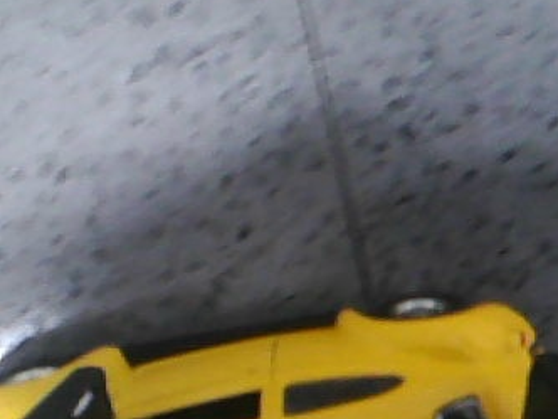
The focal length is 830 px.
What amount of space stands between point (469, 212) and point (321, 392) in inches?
2.02

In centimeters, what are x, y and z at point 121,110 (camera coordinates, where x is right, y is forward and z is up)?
(-2.8, 15.0, 1.8)

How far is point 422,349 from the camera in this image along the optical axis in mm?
122

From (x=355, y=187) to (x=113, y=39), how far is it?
5.1 centimetres

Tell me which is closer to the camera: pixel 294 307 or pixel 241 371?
pixel 241 371

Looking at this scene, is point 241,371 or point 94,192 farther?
point 94,192

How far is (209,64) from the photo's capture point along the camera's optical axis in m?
0.149

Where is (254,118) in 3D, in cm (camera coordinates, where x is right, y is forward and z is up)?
(-0.4, 15.0, 1.6)

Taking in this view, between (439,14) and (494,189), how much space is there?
33mm

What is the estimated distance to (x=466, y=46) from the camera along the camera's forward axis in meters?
0.147

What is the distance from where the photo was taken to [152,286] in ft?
0.504

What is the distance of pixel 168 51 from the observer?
14.9 cm

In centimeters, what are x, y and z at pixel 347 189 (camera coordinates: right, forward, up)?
(1.2, 15.1, 0.4)

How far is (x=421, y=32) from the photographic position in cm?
14.7

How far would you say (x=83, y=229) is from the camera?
0.501ft

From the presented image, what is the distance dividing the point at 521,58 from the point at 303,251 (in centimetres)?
5.3

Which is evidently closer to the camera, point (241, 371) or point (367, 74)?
point (241, 371)

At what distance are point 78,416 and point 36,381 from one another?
0.043 metres

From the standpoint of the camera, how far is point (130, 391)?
12.1cm

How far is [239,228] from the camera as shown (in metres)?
0.152

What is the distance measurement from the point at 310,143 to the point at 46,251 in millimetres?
52
